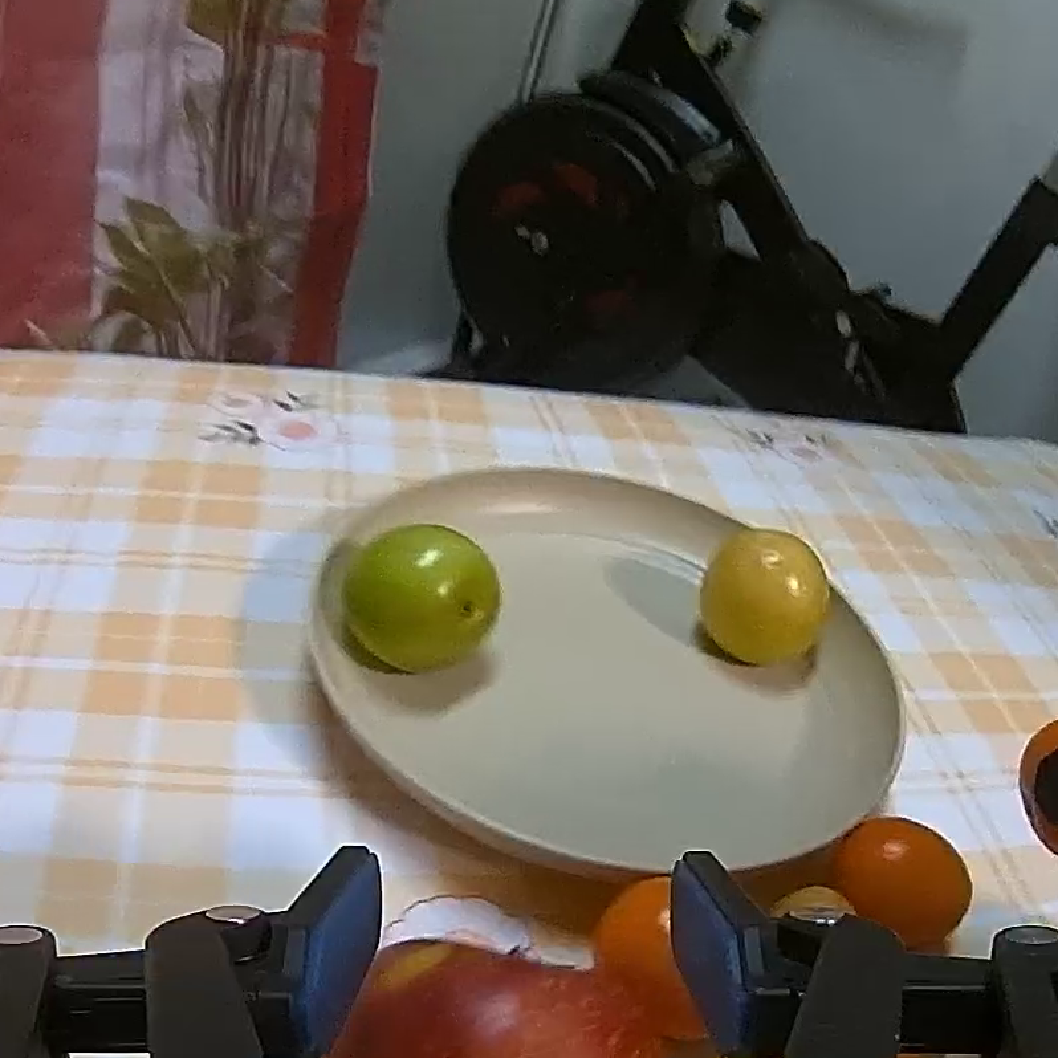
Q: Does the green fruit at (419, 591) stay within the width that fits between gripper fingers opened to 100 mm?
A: Yes
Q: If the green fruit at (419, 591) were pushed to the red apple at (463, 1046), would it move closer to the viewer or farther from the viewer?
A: closer
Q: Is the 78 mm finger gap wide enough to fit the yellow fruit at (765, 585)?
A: Yes
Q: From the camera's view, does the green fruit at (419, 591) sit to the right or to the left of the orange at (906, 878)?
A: left
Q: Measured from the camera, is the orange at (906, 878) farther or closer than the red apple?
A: farther
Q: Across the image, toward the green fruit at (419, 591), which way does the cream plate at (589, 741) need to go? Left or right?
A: left
